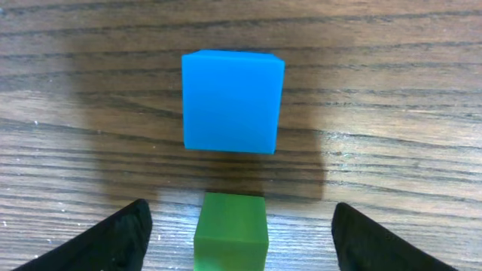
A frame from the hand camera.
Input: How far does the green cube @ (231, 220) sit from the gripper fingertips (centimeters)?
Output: 0.9 cm
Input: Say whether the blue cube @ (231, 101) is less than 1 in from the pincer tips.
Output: No
